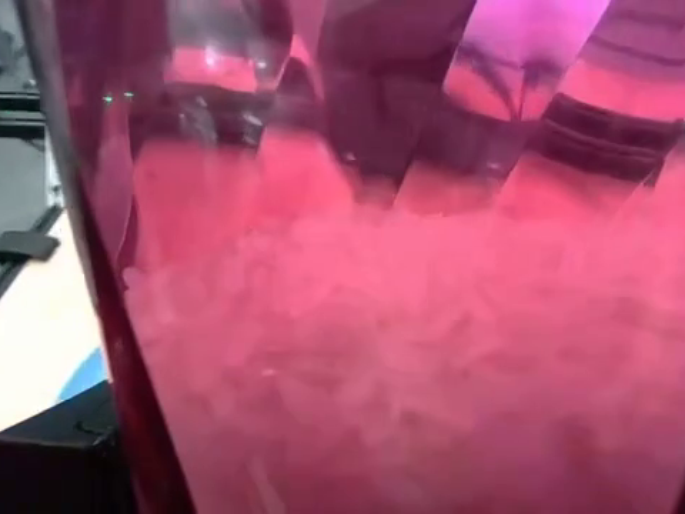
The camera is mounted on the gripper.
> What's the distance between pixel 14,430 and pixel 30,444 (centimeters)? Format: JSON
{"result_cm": 2}
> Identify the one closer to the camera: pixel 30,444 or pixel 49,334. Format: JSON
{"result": "pixel 30,444"}
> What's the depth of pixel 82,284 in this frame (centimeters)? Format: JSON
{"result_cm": 39}
